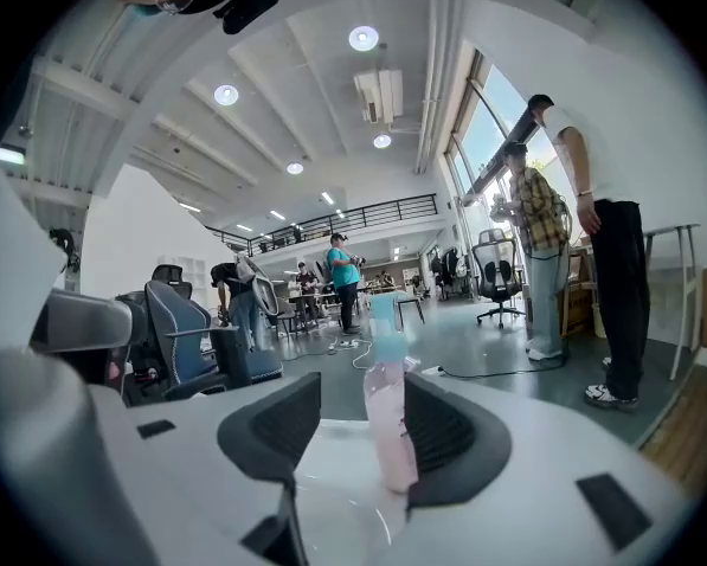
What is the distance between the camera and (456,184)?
412.3cm

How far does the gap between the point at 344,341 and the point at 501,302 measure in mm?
2103

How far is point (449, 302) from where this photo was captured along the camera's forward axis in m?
4.026

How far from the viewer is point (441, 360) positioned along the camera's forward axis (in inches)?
51.31

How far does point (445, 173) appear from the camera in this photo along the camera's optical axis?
423.0cm

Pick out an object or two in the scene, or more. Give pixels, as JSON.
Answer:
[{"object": "pink spray bottle", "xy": [391, 426]}]

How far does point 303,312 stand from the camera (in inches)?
130.60

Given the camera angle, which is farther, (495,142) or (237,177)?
(237,177)

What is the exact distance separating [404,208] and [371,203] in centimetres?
113.9

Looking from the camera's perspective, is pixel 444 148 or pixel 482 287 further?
pixel 444 148

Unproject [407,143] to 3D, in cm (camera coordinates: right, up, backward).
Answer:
(172.7, 454.2, -484.5)

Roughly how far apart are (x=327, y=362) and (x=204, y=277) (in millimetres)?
3482

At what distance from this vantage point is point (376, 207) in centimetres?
571.3

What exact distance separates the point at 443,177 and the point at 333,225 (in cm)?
383.0

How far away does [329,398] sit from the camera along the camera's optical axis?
105.9 centimetres

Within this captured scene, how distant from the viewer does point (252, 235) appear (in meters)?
6.720

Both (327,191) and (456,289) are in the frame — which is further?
(327,191)

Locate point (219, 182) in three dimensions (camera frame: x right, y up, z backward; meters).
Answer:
(-5.096, 3.820, -5.434)
